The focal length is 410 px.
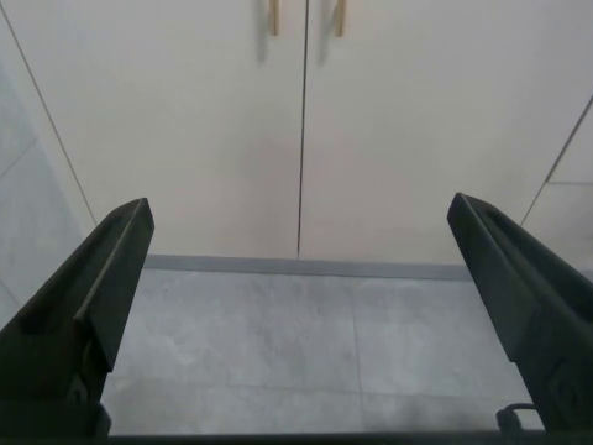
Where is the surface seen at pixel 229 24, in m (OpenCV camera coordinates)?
(-0.092, -0.271, 0.545)

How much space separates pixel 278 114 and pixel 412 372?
56.7cm

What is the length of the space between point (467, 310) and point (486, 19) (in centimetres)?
61.6

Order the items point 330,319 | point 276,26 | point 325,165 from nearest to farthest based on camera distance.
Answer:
point 276,26 → point 325,165 → point 330,319

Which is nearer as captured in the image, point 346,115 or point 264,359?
point 346,115

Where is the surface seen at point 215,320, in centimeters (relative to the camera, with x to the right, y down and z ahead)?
(-18.2, 22.0, 89.0)

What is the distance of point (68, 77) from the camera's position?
0.59m

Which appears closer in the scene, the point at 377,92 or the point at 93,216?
the point at 377,92

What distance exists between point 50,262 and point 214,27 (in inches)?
19.82

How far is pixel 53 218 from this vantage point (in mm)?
714

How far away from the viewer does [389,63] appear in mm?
583

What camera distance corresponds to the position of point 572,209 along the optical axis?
785 mm

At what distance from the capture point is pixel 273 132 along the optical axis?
664 mm

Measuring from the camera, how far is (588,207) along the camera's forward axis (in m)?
0.78

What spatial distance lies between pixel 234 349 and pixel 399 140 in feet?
1.74

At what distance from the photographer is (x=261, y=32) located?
55.3 cm

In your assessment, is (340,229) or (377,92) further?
(340,229)

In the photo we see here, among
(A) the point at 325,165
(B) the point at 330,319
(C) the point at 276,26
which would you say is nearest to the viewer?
(C) the point at 276,26

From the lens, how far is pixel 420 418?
0.75 m

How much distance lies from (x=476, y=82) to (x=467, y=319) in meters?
0.53

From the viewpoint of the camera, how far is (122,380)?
776mm

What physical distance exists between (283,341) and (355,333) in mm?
156

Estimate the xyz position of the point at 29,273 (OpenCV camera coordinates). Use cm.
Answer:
(-45.2, 8.7, 64.6)
